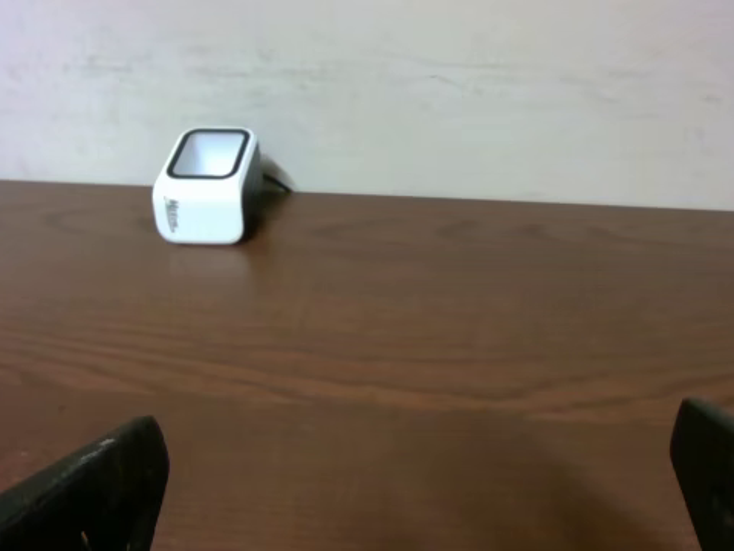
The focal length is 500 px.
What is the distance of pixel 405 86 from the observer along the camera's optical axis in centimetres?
52.9

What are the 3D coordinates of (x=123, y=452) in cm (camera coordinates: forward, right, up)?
(8.5, -4.0, -2.9)

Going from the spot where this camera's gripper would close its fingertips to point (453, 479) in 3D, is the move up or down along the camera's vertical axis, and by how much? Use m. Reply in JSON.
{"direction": "down", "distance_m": 0.077}

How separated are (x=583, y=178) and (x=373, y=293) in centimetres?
30.0

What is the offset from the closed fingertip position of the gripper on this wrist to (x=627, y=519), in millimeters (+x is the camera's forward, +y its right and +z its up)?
(147, 125, -90)

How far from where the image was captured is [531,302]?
40.4 cm

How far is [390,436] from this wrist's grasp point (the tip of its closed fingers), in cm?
20.9

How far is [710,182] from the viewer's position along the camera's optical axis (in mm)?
527

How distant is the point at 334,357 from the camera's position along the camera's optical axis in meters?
0.357

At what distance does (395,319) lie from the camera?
15.47 inches

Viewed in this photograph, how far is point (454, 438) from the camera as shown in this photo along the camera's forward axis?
11.50 inches

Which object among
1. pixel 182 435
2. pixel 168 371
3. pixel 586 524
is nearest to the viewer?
pixel 586 524

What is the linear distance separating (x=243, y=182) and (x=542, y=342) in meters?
0.314

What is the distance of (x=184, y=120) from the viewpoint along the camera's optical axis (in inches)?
23.23

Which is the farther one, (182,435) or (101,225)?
(101,225)

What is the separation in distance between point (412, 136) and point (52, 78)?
0.414 m

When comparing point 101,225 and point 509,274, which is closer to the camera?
point 509,274

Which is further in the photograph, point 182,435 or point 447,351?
point 447,351

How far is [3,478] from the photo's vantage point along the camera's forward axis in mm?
285

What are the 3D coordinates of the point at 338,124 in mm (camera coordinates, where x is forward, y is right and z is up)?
(563, -31, 170)

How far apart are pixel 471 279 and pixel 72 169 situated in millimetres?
522

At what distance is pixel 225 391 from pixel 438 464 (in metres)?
0.147

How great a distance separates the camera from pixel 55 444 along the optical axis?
0.993 ft

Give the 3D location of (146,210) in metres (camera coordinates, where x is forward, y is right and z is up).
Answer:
(0.577, -0.246, 0.073)

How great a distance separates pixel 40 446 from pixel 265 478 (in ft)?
0.447

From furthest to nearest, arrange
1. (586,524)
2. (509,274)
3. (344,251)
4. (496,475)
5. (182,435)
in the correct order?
1. (344,251)
2. (509,274)
3. (182,435)
4. (496,475)
5. (586,524)

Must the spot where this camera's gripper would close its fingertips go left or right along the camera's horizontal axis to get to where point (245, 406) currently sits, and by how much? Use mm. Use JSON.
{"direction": "left", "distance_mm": 84}
